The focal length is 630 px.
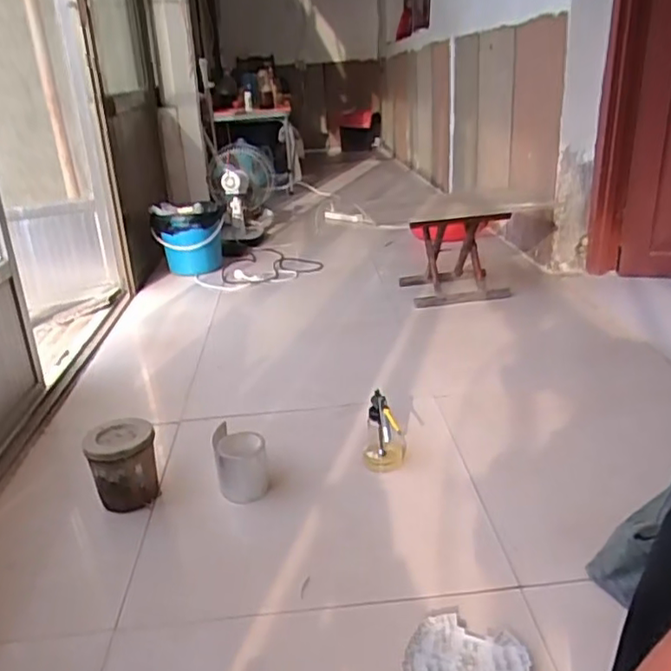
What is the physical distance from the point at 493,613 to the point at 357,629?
0.626 feet

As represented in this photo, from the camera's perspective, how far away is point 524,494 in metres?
1.127

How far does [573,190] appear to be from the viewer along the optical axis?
76.05 inches

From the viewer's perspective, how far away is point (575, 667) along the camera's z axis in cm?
79.0

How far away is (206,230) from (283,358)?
2.715 ft

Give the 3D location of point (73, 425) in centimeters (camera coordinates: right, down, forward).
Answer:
(-65.2, 22.3, 156.8)

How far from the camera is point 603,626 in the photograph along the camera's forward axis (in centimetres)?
83.8

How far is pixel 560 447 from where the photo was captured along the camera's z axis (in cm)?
125.2

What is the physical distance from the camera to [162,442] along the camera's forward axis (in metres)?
1.406

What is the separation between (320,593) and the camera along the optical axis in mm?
923

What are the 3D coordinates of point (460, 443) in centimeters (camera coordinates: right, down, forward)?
(25.3, 21.8, 127.5)

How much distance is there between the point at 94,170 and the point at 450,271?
133.4cm

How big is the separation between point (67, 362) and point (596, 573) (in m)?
1.524

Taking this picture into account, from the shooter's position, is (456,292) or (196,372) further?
(456,292)

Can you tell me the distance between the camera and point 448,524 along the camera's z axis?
106.3cm

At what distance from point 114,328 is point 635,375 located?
1470 mm

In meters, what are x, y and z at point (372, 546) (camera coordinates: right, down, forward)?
(0.059, 0.338, 1.008)

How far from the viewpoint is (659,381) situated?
54.91 inches

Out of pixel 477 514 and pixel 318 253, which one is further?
pixel 318 253

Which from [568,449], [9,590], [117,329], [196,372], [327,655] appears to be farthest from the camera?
[117,329]

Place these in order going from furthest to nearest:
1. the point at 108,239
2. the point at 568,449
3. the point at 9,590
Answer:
the point at 108,239 > the point at 568,449 > the point at 9,590

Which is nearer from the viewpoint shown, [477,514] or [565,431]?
[477,514]

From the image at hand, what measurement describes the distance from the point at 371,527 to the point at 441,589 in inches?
6.46
